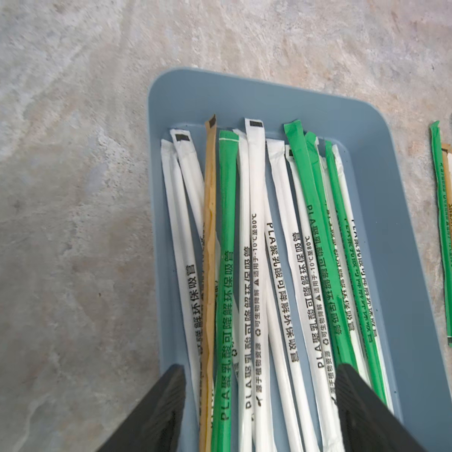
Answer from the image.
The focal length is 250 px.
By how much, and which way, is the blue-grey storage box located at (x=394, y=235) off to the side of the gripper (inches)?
right 4.2 in
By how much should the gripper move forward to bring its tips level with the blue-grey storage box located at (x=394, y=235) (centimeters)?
around 11.8 cm
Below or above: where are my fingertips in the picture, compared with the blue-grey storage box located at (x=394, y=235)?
below
